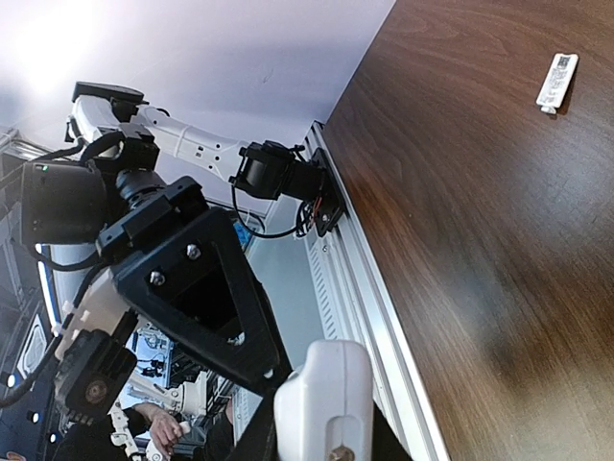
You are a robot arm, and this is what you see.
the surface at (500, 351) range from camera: 0.200 m
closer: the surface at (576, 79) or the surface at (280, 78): the surface at (576, 79)
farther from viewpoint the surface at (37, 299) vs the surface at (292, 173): the surface at (37, 299)
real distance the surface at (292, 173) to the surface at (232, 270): 0.389 m
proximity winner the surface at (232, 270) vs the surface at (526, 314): the surface at (232, 270)
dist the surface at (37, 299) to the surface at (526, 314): 5.301 m
